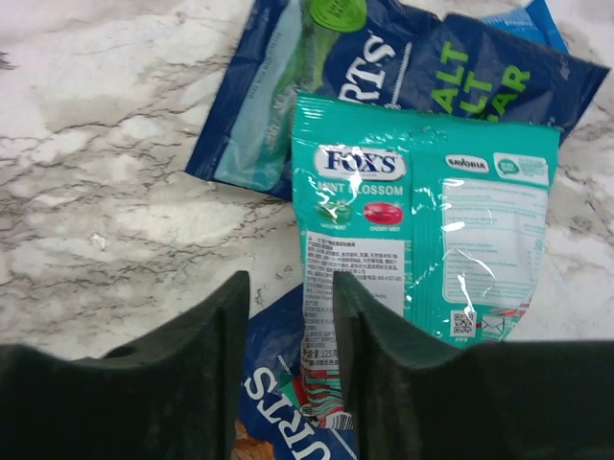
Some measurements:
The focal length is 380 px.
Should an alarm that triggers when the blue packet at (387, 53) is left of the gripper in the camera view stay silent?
Yes.
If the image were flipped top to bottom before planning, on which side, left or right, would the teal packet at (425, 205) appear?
Right.
